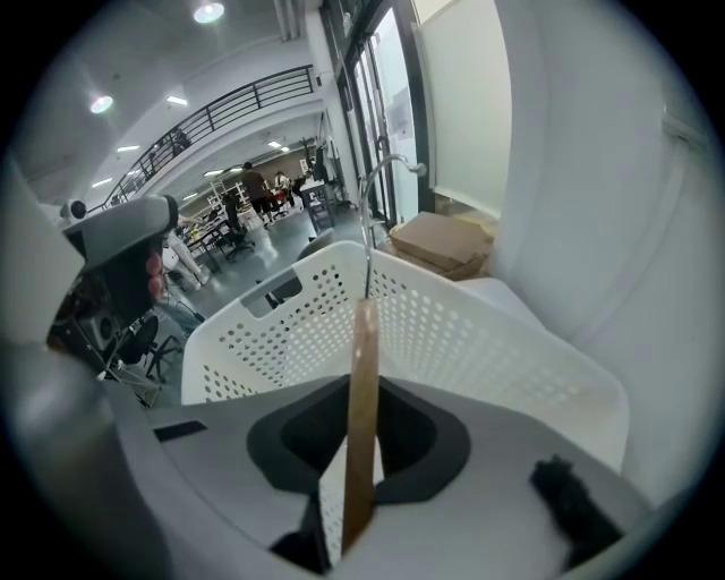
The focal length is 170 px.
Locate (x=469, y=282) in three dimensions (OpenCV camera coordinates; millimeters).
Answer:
(297, -30, 442)

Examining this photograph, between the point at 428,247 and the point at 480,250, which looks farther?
the point at 428,247

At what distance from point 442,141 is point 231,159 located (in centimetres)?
582.0

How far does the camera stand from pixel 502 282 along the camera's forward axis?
1.375 ft

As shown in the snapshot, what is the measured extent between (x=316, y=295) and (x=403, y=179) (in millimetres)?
1836

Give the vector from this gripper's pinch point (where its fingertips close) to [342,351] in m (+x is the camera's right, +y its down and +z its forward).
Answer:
(-0.039, 0.070, 0.239)

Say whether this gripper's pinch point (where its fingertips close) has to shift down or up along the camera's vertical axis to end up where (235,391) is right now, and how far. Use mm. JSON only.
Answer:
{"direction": "down", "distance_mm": 80}

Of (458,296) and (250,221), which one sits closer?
(458,296)

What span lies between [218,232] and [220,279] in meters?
1.130

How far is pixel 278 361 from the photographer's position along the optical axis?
0.839 ft

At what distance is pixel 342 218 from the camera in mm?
3224

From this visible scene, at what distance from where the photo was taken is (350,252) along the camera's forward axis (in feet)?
0.813

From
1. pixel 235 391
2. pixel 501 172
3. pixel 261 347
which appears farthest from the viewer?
pixel 501 172

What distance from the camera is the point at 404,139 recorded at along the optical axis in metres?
1.192

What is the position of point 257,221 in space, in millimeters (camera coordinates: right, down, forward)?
(-3075, -2061, 4242)

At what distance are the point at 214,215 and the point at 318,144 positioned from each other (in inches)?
124.35

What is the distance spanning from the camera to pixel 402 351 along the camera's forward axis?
274mm

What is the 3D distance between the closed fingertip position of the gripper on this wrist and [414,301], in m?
0.121

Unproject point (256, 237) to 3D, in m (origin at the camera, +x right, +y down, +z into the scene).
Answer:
(-2.662, -1.375, 3.696)

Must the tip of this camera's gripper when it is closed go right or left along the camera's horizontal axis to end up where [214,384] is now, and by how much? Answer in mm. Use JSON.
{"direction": "left", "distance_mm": 175}

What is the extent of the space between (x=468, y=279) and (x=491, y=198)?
60.7 centimetres

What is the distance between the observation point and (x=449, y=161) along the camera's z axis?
0.902m

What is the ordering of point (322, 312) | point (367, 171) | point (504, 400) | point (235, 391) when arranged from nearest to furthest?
point (504, 400), point (235, 391), point (322, 312), point (367, 171)

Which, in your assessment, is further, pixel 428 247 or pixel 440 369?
pixel 428 247

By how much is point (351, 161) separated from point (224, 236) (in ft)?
9.984

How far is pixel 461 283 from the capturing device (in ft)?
1.473

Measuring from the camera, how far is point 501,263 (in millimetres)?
432
